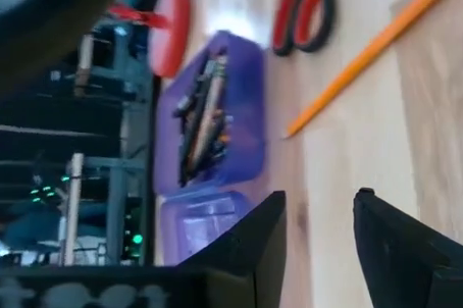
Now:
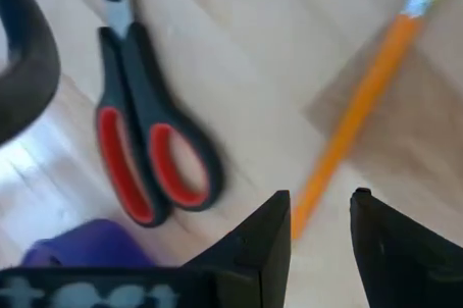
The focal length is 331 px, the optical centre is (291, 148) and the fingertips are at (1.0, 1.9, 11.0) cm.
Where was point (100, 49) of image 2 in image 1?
out of view
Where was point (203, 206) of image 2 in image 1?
[309, 49]
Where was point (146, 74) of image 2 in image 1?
out of view
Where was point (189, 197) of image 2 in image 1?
[304, 40]
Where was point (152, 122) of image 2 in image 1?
out of view
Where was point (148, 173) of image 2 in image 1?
[293, 20]
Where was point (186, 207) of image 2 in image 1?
[300, 47]
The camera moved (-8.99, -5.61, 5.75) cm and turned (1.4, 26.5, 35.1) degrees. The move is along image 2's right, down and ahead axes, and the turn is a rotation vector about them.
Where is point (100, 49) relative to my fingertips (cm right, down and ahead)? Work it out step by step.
Same point in image 1: out of view, so can't triangulate
Depth by eye ≈ 15.3 cm
Right of the camera = (x - centre x) · depth / focal length = (100 - 291) · 15.3 / 331 = -8.8 cm
Down from the camera = (y - centre y) · depth / focal length = (49 - 148) · 15.3 / 331 = -4.6 cm
From the fingertips = (right, down, depth) - fingertips = (-8.8, -4.6, 15.3) - (1.0, 1.9, 11.0) = (-9.8, -6.5, 4.3) cm
Would the fingertips close on that exact spot? no
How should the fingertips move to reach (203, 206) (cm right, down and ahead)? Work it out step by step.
Same point in image 1: (309, 49)
Lens distortion: small
With the camera's turn undone = (309, 49) rotated by (-1.4, -26.5, -35.1) degrees = (90, 104)
Parallax in x = 90 - 203 = -113 px
Pixels from centre = 90 - 291 = -201 px
Depth = (focal length · move right - pixels from centre · move ahead) / parallax = (331 · (-8.99) - (-201) · 5.75) / (-113) = (-2975.69 - (-1155.75)) / (-113) = -1819.94 / (-113) = 16.1 cm
Right of the camera = (x - centre x) · depth / focal length = (203 - 291) · 16.1 / 331 = -4.3 cm
Down from the camera = (y - centre y) · depth / focal length = (206 - 148) · 16.1 / 331 = 2.8 cm
From the fingertips = (right, down, depth) - fingertips = (-4.3, 2.8, 16.1) - (1.0, 1.9, 11.0) = (-5.3, 0.9, 5.1) cm
Would the fingertips close on that exact spot? no
